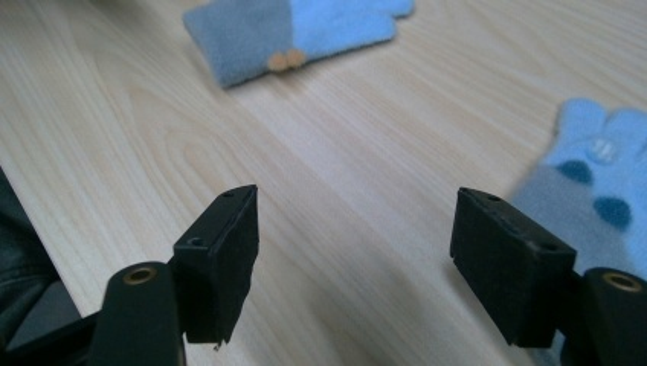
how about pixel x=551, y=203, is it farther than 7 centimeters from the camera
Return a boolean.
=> true
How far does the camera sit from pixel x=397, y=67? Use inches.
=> 7.2 inches
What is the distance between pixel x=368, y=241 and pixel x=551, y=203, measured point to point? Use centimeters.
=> 7.4 centimeters
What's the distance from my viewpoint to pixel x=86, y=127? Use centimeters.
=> 16.9 centimeters
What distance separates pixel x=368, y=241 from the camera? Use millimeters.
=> 138 millimeters
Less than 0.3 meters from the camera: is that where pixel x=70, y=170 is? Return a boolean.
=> true
